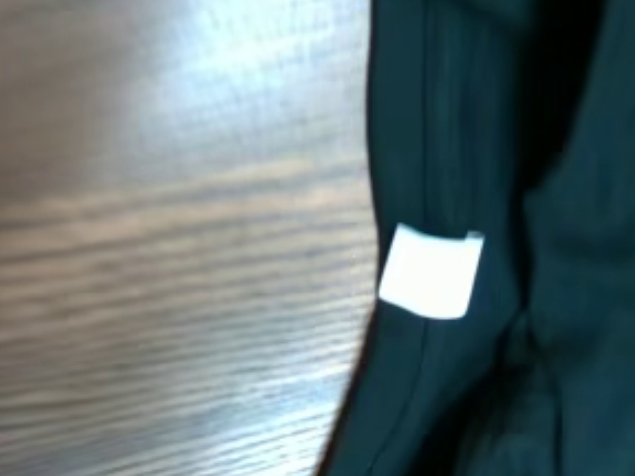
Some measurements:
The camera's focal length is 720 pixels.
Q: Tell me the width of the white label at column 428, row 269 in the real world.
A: 1.2 in
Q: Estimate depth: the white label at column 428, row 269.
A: 9.2 in
